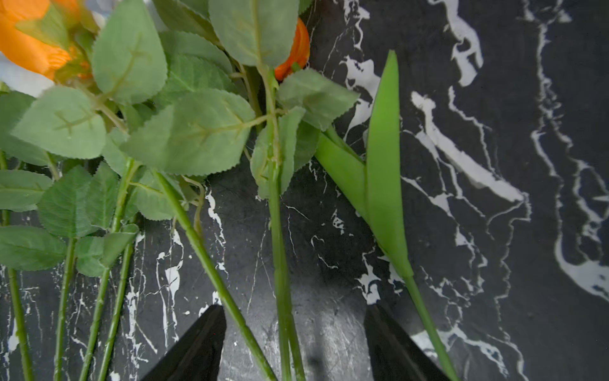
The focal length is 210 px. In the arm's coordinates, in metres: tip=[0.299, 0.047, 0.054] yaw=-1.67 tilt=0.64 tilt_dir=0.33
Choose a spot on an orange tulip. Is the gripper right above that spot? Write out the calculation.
Orange tulip: at (301, 48)
Going straight down, the gripper lands at: (315, 287)
Error right in the image: about -0.002 m
Error up in the image: about 0.129 m
Image right, in the arm's axes = (cos(yaw), sin(yaw)) = (cos(-1.67), sin(-1.67)) = (-0.099, -0.995)
Image up, in the arm's axes = (-sin(yaw), cos(yaw)) = (0.995, -0.099)
Move = error right * image right + error up * image up = -0.002 * (-0.099, -0.995) + 0.129 * (0.995, -0.099) = (0.129, -0.011) m
Target = tip + move = (0.299, 0.047) + (0.129, -0.011) = (0.428, 0.036) m
Length of the move = sqrt(0.129^2 + (-0.011)^2) = 0.129 m
Lined up (within 0.02 m)? 0.129 >= 0.02, so no
